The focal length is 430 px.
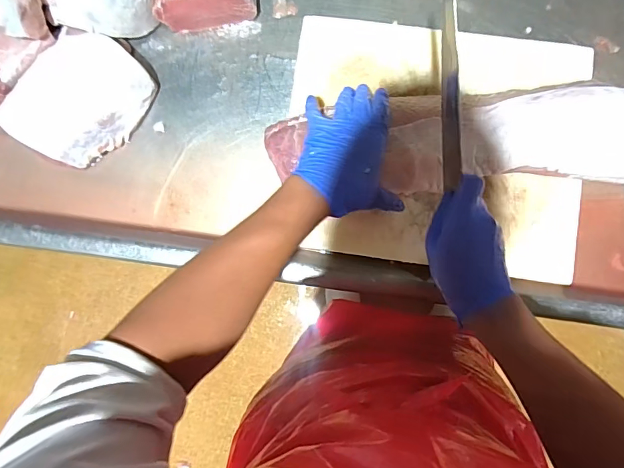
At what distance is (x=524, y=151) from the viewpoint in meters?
0.47

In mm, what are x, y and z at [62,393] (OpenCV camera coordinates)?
(-152, 96, 279)

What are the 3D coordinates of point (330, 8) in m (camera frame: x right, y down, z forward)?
(0.026, -0.315, 0.572)

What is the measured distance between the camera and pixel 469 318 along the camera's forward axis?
1.357 ft

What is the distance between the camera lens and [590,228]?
1.730 feet

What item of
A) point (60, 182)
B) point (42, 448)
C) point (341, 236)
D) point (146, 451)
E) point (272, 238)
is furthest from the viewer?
point (60, 182)

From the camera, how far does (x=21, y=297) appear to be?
1438 mm

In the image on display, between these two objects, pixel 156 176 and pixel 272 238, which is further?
pixel 156 176

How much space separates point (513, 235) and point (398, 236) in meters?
0.14

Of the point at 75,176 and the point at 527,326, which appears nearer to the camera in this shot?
the point at 527,326

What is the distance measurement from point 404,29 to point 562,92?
217 millimetres

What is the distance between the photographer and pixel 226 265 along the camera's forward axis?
0.36m

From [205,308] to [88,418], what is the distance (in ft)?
0.35

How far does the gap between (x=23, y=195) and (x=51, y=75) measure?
180 mm

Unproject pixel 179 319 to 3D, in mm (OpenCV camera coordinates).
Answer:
(-101, 64, 339)

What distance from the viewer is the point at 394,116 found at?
19.48 inches

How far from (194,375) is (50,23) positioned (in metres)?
0.49

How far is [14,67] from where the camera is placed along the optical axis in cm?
55.5

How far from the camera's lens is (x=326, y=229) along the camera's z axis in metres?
0.54

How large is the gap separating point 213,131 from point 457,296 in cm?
37.8

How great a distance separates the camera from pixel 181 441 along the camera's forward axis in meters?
1.40

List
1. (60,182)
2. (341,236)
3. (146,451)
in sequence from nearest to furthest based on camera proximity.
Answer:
1. (146,451)
2. (341,236)
3. (60,182)

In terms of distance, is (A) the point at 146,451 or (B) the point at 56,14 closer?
(A) the point at 146,451
